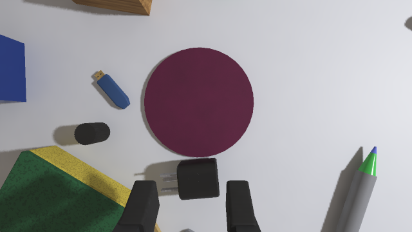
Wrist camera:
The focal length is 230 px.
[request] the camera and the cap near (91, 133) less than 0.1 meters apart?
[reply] No
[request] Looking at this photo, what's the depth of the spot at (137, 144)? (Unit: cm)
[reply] That's 22.0 centimeters.
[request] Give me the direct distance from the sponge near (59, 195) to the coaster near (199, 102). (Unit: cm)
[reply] Looks like 13.5 centimeters.
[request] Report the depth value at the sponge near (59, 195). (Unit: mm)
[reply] About 183 millimeters.
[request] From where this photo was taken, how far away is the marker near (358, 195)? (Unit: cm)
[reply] That's 19.9 centimeters.
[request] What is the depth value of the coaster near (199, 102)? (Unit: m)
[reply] 0.214 meters or so.
